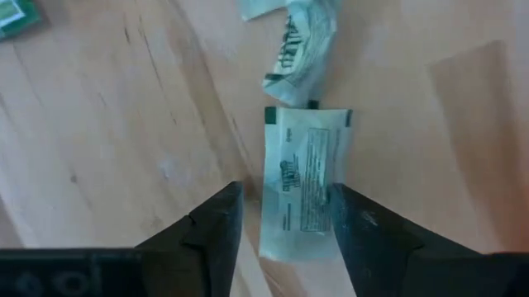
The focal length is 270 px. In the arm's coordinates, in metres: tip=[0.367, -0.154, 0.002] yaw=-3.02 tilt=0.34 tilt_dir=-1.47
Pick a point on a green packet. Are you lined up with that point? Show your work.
Green packet: at (19, 13)
Going straight down, the gripper lands at: (290, 197)
Offset right in the picture ~ -0.099 m
Offset up in the picture ~ 0.070 m
Picture right, in the arm's axes = (cos(yaw), sin(yaw)) = (cos(-3.02), sin(-3.02)) = (-0.993, -0.121)
Picture up, in the arm's axes = (-sin(yaw), cos(yaw)) = (0.121, -0.993)
Move = offset right * picture right + offset up * picture up = -0.099 * (-0.993, -0.121) + 0.070 * (0.121, -0.993) = (0.107, -0.058) m
Target = tip + move = (0.367, -0.154) + (0.107, -0.058) = (0.474, -0.212) m
Length of the move = sqrt(0.107**2 + (-0.058)**2) = 0.122 m
Lined up (within 0.02 m)? 0.122 >= 0.02, so no
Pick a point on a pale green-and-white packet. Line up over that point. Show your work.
Pale green-and-white packet: at (307, 134)
Going straight down, the gripper lands at: (290, 197)
Offset right in the picture ~ 0.006 m
Offset up in the picture ~ 0.025 m
Picture right, in the arm's axes = (cos(yaw), sin(yaw)) = (cos(-3.02), sin(-3.02)) = (-0.993, -0.121)
Picture up, in the arm's axes = (-sin(yaw), cos(yaw)) = (0.121, -0.993)
Move = offset right * picture right + offset up * picture up = 0.006 * (-0.993, -0.121) + 0.025 * (0.121, -0.993) = (-0.003, -0.026) m
Target = tip + move = (0.367, -0.154) + (-0.003, -0.026) = (0.364, -0.180) m
Length of the move = sqrt((-0.003)**2 + (-0.026)**2) = 0.026 m
Already lined up (within 0.02 m)? 0.026 >= 0.02, so no
